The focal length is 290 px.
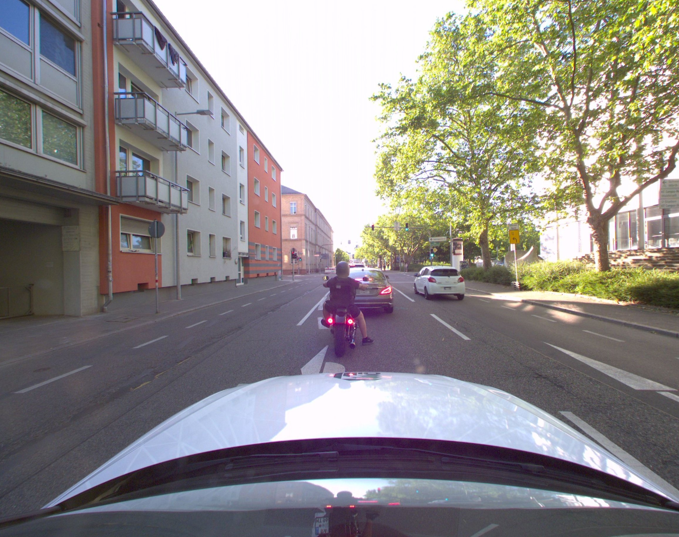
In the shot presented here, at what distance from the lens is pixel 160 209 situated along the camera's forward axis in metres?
12.1

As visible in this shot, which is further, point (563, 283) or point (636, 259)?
point (636, 259)

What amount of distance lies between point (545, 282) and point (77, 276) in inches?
713

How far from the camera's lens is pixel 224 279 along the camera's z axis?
1862cm

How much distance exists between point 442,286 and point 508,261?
28.7 ft

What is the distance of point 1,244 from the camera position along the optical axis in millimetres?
9759

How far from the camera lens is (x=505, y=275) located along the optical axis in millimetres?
16472

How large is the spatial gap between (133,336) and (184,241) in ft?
27.4

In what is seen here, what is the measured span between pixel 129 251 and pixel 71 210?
240cm

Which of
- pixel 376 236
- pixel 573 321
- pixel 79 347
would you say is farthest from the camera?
pixel 376 236

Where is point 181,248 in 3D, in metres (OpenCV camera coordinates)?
(-7.62, -0.99, 14.28)

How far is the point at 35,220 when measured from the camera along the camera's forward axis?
8.70m

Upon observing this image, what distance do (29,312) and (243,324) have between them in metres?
7.40

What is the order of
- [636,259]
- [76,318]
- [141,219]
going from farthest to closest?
[636,259], [141,219], [76,318]

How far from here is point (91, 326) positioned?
8.15m

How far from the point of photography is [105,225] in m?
10.1

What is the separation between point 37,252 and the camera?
971 cm

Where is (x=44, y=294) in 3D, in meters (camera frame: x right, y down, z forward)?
(-9.44, 0.82, 9.70)

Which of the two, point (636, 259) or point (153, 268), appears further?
point (636, 259)

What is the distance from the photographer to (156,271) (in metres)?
12.5

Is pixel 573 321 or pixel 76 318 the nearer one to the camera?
pixel 573 321

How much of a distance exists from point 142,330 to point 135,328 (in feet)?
1.78

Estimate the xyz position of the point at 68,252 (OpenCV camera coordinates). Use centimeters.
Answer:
(-852, -51, 948)
